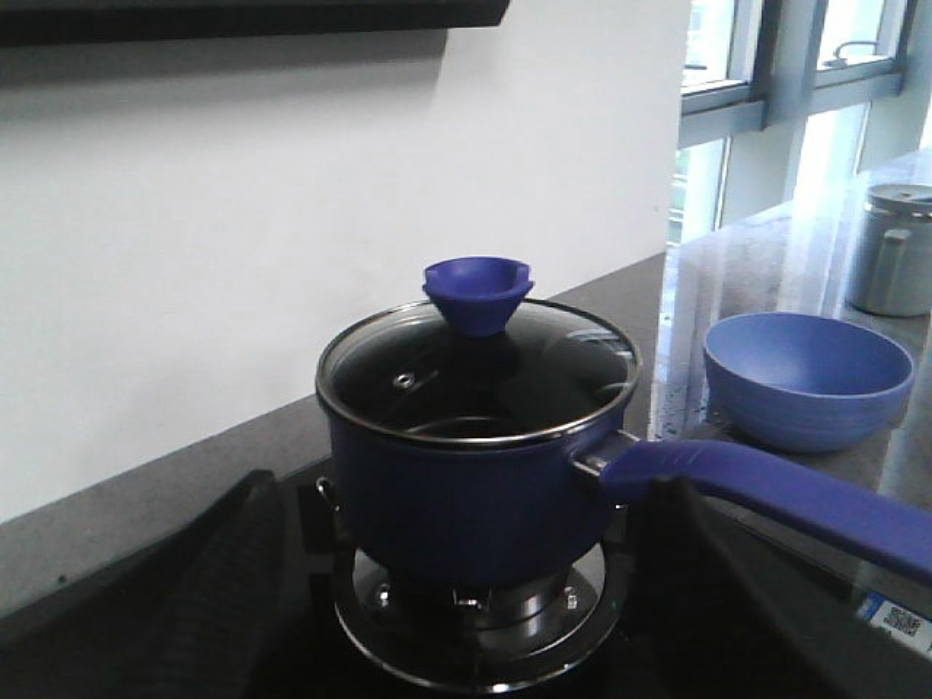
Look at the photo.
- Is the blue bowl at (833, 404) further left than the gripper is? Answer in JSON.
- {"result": false}
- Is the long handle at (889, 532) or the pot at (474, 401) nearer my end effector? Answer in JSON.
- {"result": "long handle"}
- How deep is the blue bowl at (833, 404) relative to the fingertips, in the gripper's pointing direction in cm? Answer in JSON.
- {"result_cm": 33.9}
